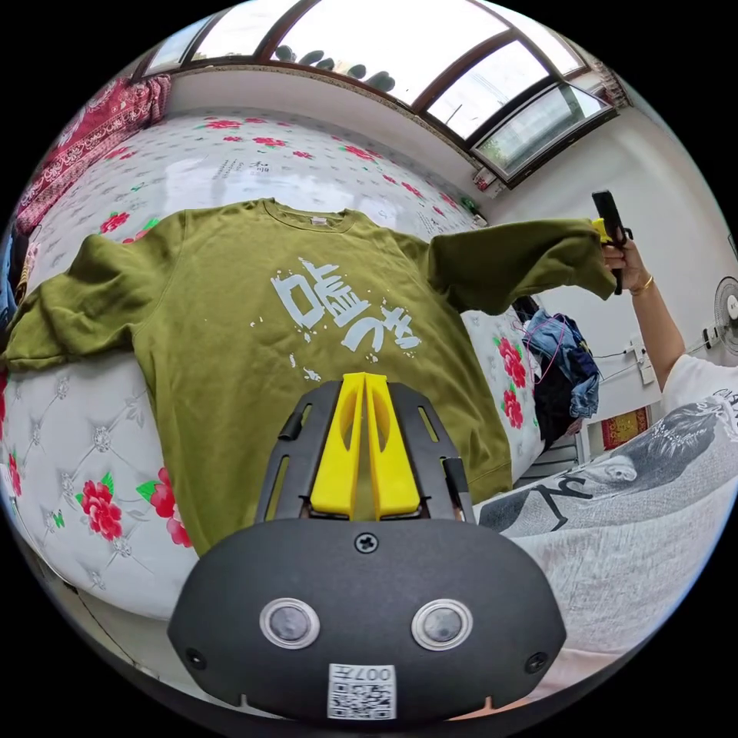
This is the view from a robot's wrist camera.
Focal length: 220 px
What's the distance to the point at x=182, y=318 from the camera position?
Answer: About 21.8cm
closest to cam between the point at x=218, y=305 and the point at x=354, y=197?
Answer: The point at x=218, y=305
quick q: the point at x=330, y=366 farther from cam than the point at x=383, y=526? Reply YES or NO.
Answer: YES
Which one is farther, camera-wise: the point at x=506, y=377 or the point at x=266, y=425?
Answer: The point at x=506, y=377
